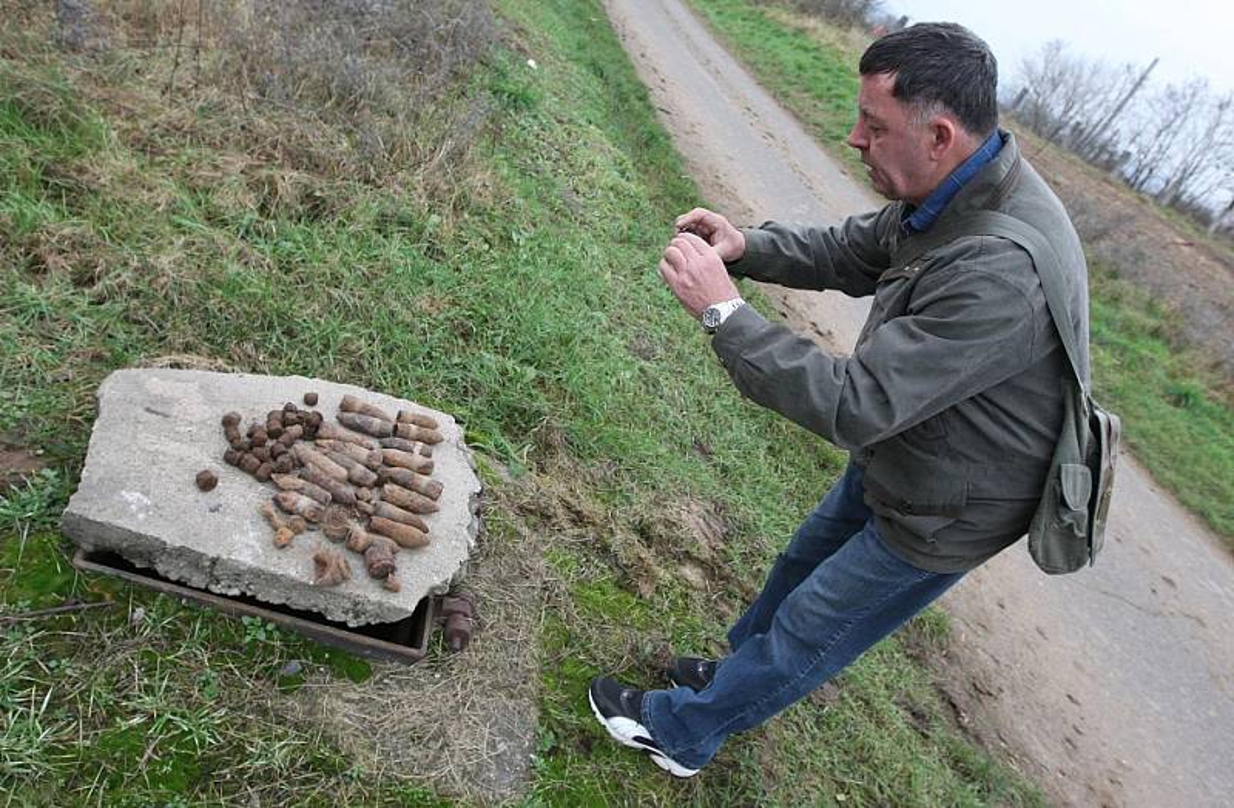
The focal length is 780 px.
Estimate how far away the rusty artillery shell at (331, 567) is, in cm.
242.6
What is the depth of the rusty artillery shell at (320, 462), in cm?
273.2
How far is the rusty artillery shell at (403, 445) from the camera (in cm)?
299.8
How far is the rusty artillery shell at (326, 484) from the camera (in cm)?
268.4
